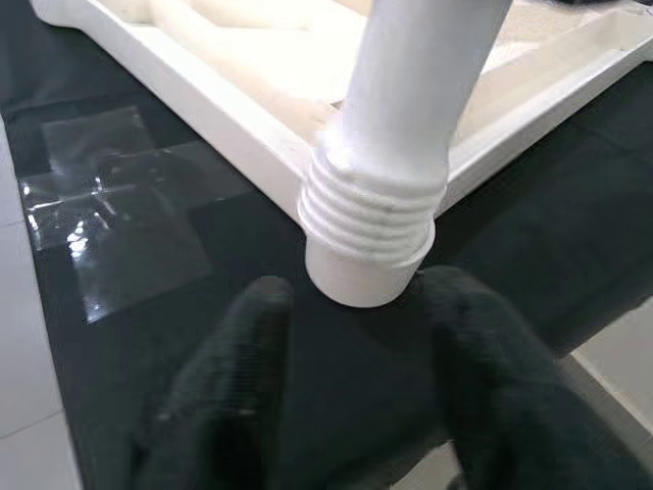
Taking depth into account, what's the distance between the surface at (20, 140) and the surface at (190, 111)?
About 3.9 inches
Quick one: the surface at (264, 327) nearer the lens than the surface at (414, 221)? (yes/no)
Yes
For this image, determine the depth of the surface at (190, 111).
About 10.1 inches
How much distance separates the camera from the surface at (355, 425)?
About 6.6 inches
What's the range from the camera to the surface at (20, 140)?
About 9.6 inches
